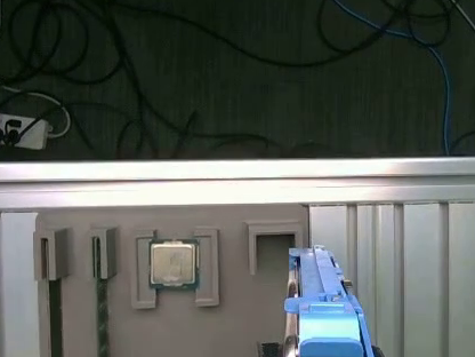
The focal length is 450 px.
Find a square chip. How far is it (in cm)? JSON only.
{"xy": [172, 264], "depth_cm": 33.9}
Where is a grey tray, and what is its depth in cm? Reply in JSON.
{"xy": [228, 311], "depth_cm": 35.4}
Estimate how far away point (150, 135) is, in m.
1.17
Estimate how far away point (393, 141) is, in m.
1.25
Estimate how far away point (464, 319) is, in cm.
38.6
